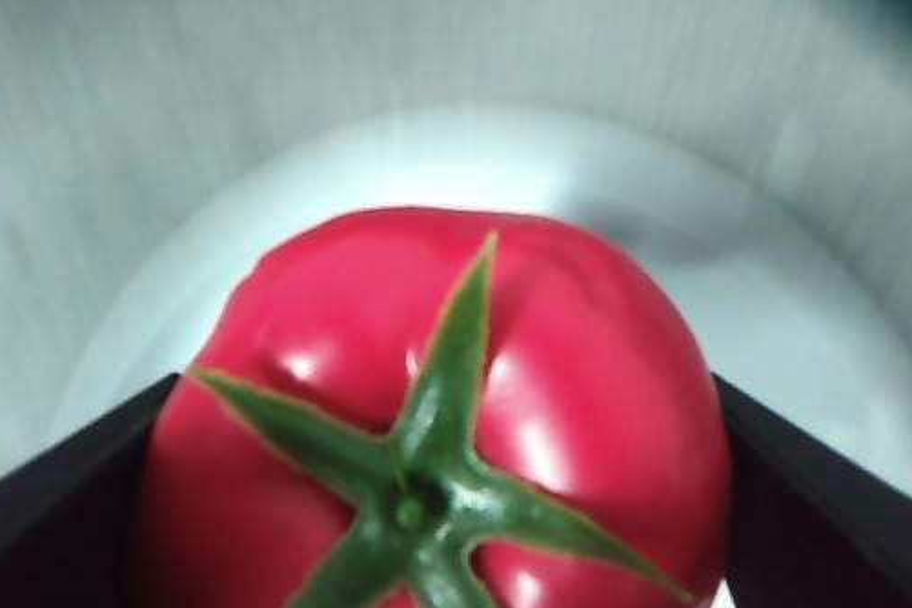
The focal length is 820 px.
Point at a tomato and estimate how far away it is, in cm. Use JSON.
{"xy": [441, 425], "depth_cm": 8.8}
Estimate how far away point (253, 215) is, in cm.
18.2
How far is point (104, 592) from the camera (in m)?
0.097
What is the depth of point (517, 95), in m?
0.192
